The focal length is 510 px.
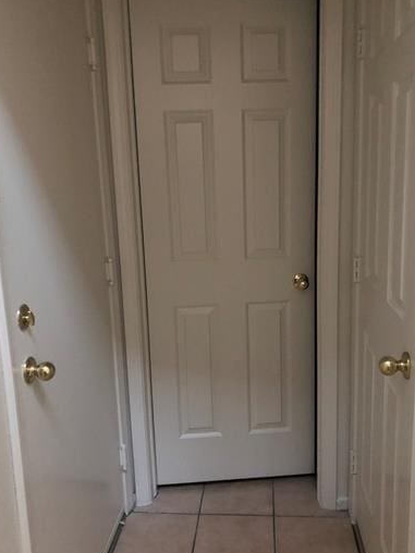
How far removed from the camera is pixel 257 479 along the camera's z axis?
2.31 metres

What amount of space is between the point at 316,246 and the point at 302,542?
3.70 feet

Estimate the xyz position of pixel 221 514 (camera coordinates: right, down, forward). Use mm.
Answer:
(58, 976, 2102)

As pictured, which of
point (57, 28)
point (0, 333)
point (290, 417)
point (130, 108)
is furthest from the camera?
point (290, 417)

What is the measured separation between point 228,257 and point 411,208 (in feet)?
3.17

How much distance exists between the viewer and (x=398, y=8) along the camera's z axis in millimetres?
1259

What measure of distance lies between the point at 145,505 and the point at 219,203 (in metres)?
1.31

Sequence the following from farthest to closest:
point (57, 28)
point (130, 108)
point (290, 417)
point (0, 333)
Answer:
point (290, 417) > point (130, 108) > point (57, 28) > point (0, 333)

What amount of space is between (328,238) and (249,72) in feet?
2.29

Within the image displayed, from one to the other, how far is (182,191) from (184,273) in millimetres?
335

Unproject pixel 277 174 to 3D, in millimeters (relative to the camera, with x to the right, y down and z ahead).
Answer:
(274, -401, 1992)

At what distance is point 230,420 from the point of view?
223 centimetres

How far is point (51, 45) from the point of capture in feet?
4.72

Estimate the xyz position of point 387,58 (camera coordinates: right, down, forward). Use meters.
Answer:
(0.49, -0.59, 1.37)

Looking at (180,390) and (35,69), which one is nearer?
(35,69)

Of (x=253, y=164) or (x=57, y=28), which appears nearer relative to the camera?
(x=57, y=28)

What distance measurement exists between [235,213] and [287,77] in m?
0.55

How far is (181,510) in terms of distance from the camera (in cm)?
214

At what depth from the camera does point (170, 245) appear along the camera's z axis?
2.06 meters

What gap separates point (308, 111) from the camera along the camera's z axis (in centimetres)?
194

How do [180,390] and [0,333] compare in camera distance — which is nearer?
[0,333]

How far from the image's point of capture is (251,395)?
220 cm

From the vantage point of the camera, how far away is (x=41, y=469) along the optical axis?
4.44 ft
